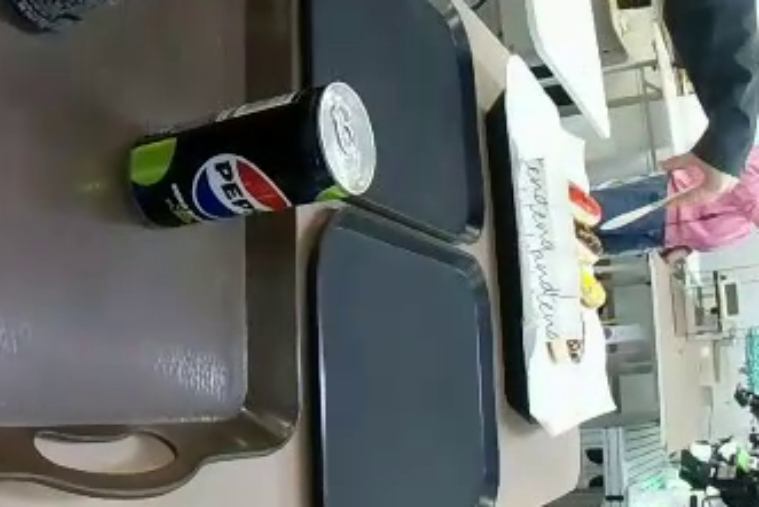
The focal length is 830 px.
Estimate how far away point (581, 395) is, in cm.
104.2
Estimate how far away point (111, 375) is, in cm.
38.1
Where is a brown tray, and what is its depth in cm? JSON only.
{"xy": [14, 310], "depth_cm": 33.1}
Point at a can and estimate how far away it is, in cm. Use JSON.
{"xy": [285, 152], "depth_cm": 34.8}
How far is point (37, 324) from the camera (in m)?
0.342
